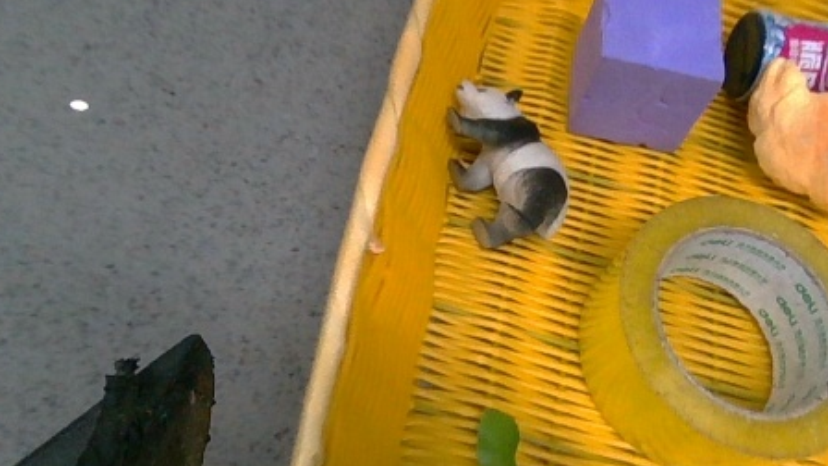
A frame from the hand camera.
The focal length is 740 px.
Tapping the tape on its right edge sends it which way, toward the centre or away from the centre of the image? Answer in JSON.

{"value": "toward the centre"}

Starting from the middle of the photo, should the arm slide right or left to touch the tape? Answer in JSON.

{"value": "right"}

